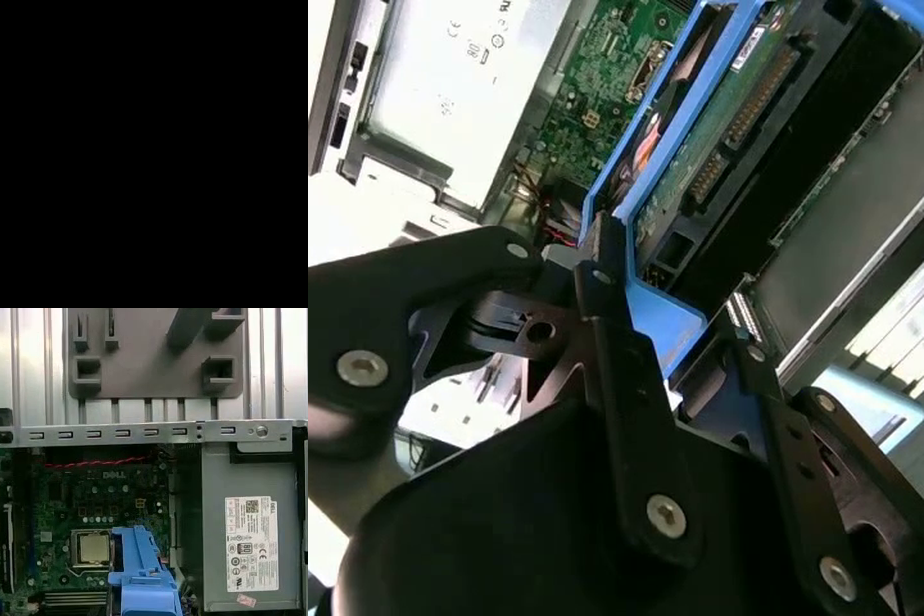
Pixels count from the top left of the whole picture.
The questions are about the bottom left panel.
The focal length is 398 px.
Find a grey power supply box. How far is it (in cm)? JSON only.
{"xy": [252, 535], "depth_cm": 32.1}
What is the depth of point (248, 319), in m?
0.47
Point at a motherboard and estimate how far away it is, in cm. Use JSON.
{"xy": [78, 525], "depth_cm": 46.0}
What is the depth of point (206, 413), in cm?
47.5
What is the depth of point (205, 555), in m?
0.32
